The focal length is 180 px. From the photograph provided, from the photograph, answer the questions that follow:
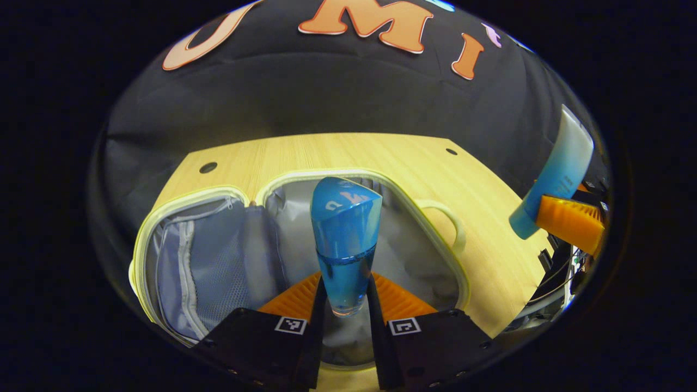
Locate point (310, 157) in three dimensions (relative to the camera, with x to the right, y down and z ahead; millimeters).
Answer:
(-100, -127, 441)

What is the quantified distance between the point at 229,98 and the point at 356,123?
0.414 m

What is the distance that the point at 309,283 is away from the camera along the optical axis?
0.116 metres

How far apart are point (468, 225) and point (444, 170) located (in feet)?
0.764

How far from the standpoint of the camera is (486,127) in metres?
0.686

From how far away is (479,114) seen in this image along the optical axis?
604 millimetres

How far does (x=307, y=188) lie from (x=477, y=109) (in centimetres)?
91.1

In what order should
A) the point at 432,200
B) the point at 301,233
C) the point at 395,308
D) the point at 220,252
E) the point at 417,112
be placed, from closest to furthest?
1. the point at 395,308
2. the point at 220,252
3. the point at 301,233
4. the point at 432,200
5. the point at 417,112

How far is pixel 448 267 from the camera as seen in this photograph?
0.569ft

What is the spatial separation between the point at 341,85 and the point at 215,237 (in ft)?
1.670

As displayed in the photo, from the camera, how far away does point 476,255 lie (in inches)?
10.32

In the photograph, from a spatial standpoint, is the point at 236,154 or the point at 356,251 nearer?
the point at 356,251

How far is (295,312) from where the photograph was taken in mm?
76

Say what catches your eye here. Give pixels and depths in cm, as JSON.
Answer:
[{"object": "blue tube", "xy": [346, 239], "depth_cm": 7.8}, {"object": "open suitcase", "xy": [305, 179], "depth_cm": 26.5}]

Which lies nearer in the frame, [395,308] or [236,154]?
[395,308]

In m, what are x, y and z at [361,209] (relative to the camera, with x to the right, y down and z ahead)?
(0.006, 0.005, 0.073)

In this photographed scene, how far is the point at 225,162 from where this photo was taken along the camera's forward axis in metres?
0.384

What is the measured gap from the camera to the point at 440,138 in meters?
0.688
